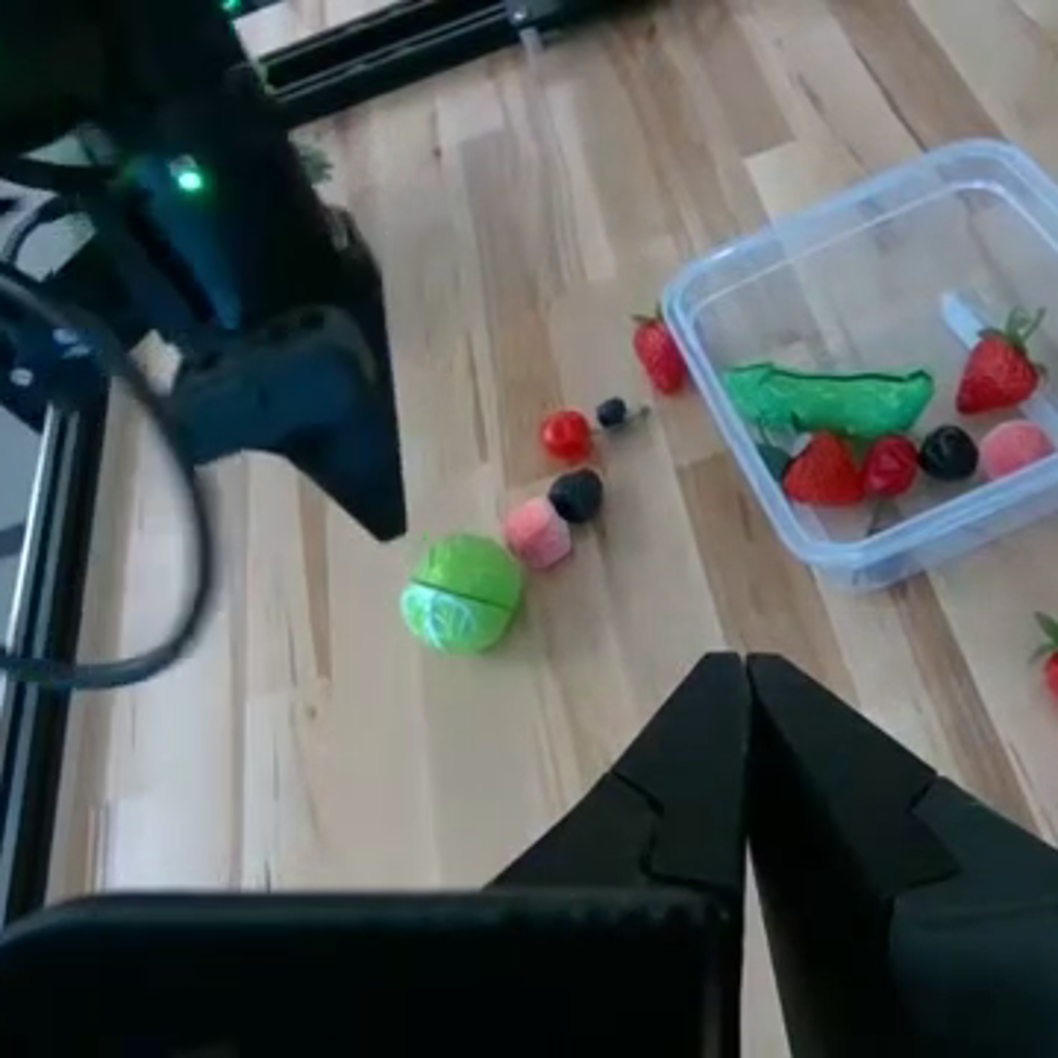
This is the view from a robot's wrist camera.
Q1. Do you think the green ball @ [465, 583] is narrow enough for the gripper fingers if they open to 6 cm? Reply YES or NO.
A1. YES

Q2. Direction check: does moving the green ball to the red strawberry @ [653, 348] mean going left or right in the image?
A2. right

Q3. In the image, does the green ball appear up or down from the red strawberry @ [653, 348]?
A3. down

